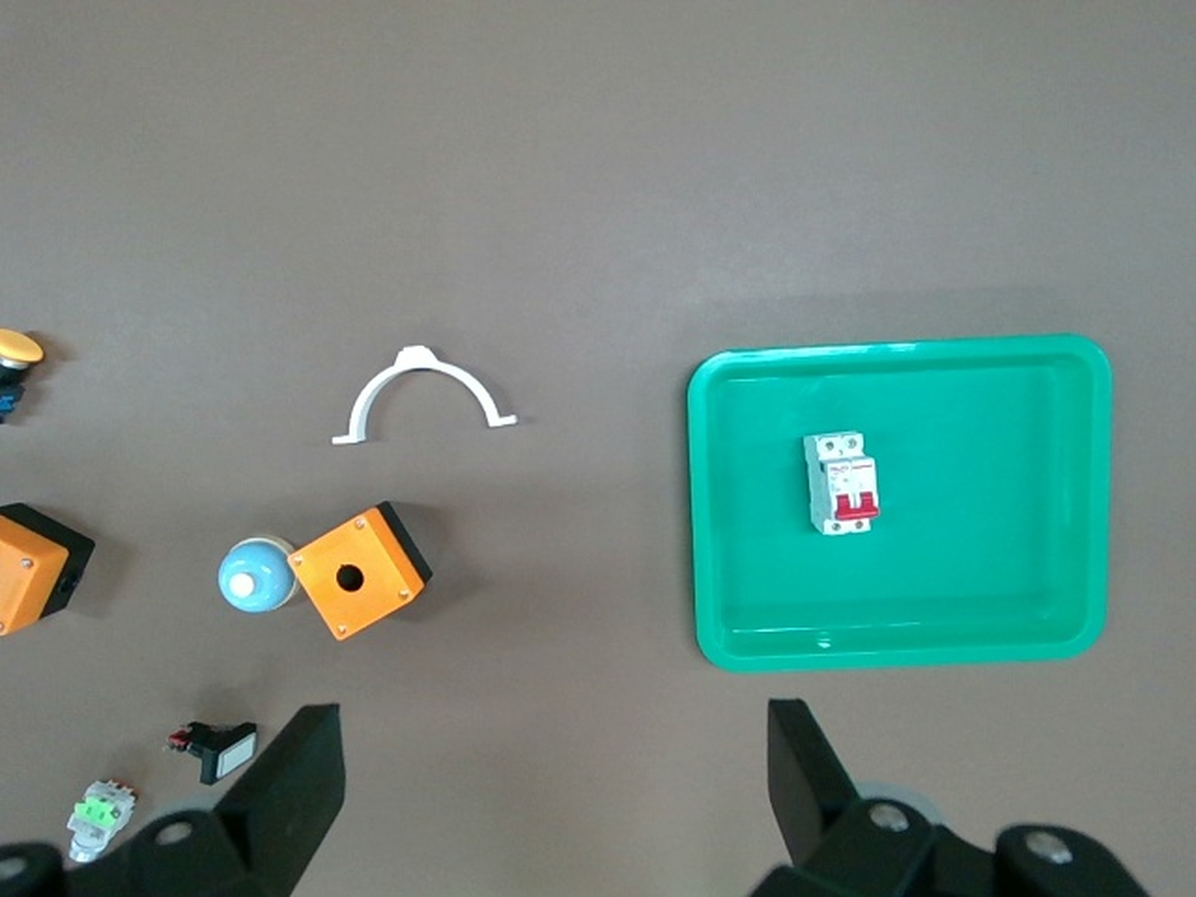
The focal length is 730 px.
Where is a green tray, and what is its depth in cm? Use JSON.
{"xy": [982, 561], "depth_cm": 60.5}
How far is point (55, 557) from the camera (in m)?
0.572
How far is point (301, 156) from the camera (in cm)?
58.5
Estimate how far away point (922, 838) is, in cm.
10.0
